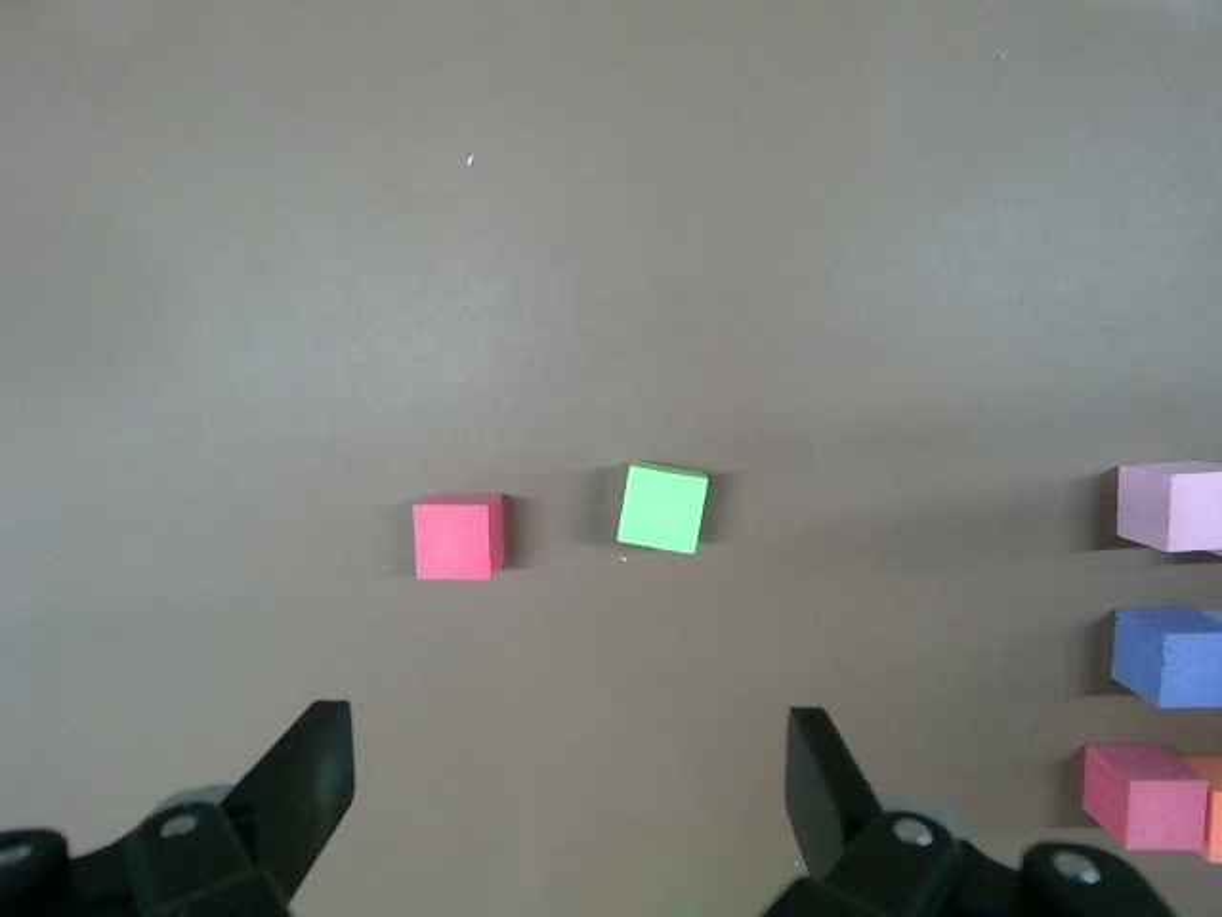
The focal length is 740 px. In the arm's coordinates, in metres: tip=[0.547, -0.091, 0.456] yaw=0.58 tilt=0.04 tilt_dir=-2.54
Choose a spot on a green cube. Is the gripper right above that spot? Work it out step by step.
Green cube: pixel (663, 497)
Where the gripper would land: (627, 501)
Gap right in the image ≈ 0.027 m
Gap up in the image ≈ 0.003 m
Image right, in the arm's axes = (cos(yaw), sin(yaw)) = (cos(0.58), sin(0.58)) = (0.836, 0.548)
Image up, in the arm's axes = (-sin(yaw), cos(yaw)) = (-0.548, 0.836)
Move = gap right × image right + gap up × image up = 0.027 × (0.836, 0.548) + 0.003 × (-0.548, 0.836) = (0.021, 0.017) m
Target = tip + move = (0.547, -0.091) + (0.021, 0.017) = (0.568, -0.074) m
Distance to move = √(0.021² + 0.017²) = 0.027 m
Lined up (within 0.02 m)? 0.027 ≥ 0.02, so no
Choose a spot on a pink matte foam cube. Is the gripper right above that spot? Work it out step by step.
Pink matte foam cube: pixel (461, 526)
Where the gripper would land: (627, 501)
Gap right in the image ≈ -0.129 m
Gap up in the image ≈ -0.017 m
Image right, in the arm's axes = (cos(yaw), sin(yaw)) = (cos(0.58), sin(0.58)) = (0.836, 0.548)
Image up, in the arm's axes = (-sin(yaw), cos(yaw)) = (-0.548, 0.836)
Move = gap right × image right + gap up × image up = -0.129 × (0.836, 0.548) + (-0.017) × (-0.548, 0.836) = (-0.099, -0.085) m
Target = tip + move = (0.547, -0.091) + (-0.099, -0.085) = (0.448, -0.176) m
Distance to move = √((-0.099)² + (-0.085)²) = 0.130 m
Lined up (within 0.02 m)? 0.130 ≥ 0.02, so no
